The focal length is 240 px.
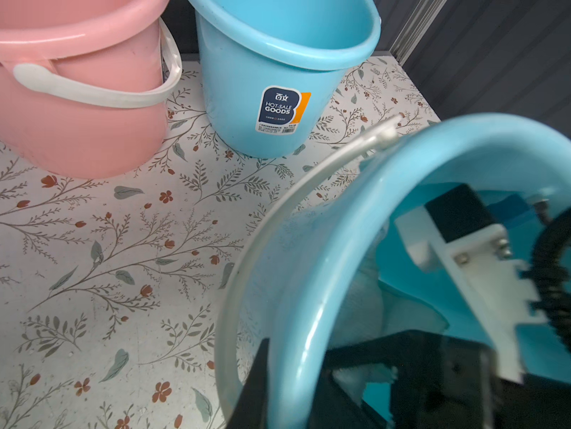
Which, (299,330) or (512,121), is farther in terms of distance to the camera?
(512,121)

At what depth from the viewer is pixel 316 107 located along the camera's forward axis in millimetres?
293

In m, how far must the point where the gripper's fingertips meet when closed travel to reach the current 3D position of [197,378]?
0.200

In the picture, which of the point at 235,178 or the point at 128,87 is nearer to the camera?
the point at 128,87

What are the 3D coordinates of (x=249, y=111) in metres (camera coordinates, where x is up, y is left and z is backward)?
(0.111, 0.042, -0.277)

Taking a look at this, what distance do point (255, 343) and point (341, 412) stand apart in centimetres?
17.2

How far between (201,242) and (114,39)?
197 mm

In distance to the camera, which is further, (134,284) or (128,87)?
(134,284)

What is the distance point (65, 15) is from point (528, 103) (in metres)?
0.743

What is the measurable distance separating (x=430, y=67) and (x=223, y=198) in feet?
2.050

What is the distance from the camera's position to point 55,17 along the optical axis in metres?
0.260

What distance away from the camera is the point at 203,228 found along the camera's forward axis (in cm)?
30.5

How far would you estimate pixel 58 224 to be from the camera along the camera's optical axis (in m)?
0.263

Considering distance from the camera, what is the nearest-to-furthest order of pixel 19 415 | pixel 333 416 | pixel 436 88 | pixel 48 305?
pixel 333 416 → pixel 19 415 → pixel 48 305 → pixel 436 88

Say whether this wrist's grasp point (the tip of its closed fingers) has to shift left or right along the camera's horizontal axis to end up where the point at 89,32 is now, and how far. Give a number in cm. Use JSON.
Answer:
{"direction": "left", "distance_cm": 12.5}

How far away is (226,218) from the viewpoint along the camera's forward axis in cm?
31.9

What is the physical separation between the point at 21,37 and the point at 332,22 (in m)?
0.308

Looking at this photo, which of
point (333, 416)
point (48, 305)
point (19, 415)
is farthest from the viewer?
point (48, 305)

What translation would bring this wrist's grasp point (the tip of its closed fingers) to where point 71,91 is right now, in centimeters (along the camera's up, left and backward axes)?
(12.7, 14.2, -6.3)

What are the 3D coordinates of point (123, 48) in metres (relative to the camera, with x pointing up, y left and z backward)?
(0.116, 0.121, -0.178)

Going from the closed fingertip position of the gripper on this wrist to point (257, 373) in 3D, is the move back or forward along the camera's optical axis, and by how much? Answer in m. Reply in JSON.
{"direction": "back", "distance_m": 0.019}

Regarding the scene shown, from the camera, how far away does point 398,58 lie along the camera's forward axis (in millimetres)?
660

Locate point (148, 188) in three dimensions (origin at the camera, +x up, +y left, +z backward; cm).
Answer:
(3.1, 17.6, -30.6)

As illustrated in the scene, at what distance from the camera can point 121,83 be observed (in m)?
0.196

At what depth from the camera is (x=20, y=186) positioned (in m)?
0.267

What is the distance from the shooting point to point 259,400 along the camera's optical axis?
0.066 m

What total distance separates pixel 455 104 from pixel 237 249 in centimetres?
61.5
